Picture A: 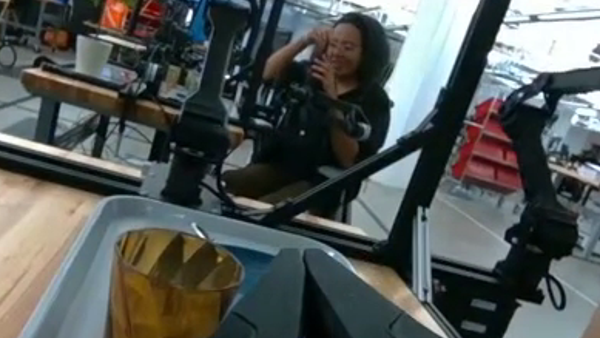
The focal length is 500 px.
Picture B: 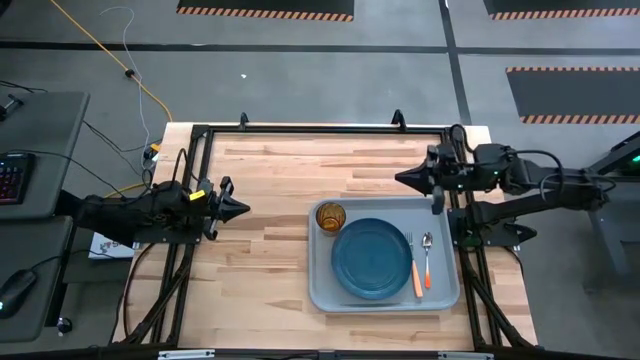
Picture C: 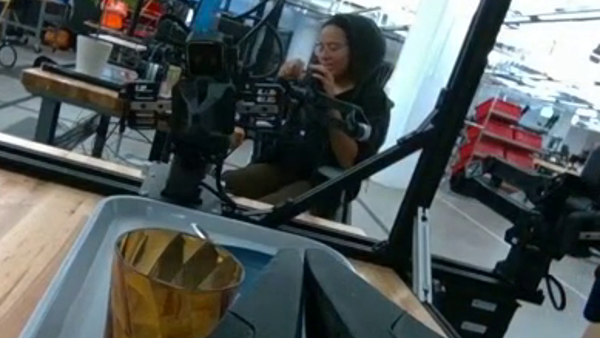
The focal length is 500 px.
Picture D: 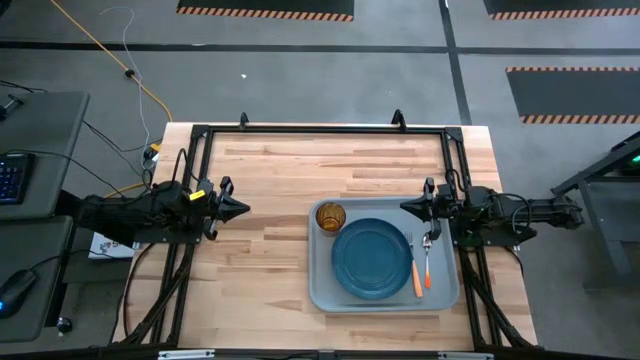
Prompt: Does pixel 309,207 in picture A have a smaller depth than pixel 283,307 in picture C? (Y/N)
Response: N

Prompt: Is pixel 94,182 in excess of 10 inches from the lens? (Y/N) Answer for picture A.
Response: Y

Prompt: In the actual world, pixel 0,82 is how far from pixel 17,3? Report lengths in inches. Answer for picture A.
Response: about 31.6 inches

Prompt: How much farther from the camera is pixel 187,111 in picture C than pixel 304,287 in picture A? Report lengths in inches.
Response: 18.8 inches

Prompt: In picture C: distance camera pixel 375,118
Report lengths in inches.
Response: about 77.2 inches

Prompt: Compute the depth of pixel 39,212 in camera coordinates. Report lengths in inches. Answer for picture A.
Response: about 23.5 inches

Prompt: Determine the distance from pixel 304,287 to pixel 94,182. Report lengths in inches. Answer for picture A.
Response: about 27.9 inches

